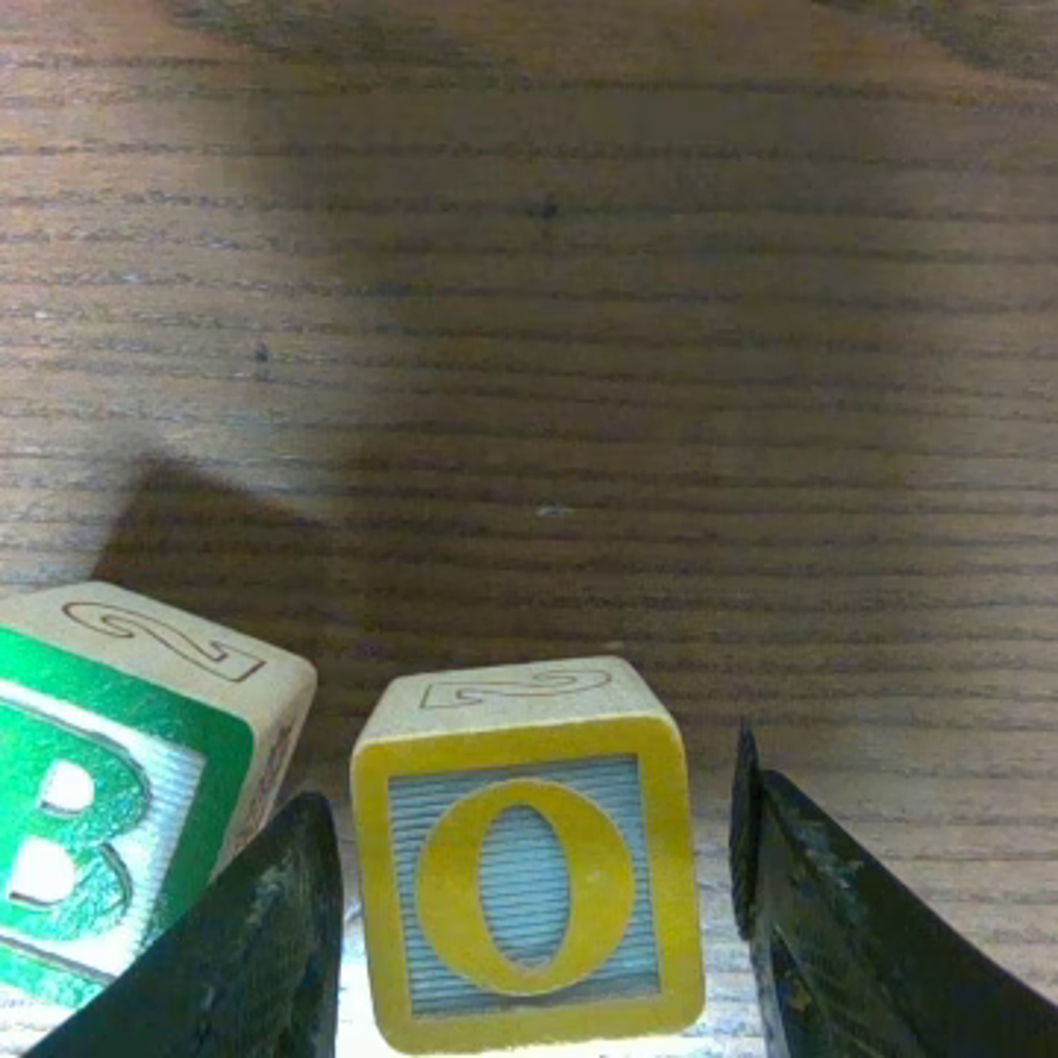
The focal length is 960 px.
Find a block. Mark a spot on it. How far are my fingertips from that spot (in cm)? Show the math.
Where the fingertips would meet: at (517, 875), depth ≈ 9.5 cm
Block: at (518, 759), depth ≈ 8.3 cm
Forward = object depth − fingertip depth = 8.3 − 9.5 = -1.2 cm
Right of the fingertips ≈ 0.0 cm
Down from the fingertips ≈ -1.4 cm
Total distance = √(forward² + right² + down²) = √((-1.2)² + 0.0² + (-1.4)²) = 1.8 cm
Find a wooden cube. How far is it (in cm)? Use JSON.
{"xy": [101, 724], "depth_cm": 8.3}
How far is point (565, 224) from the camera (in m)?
0.113
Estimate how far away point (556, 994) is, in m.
0.083
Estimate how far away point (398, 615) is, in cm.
11.4
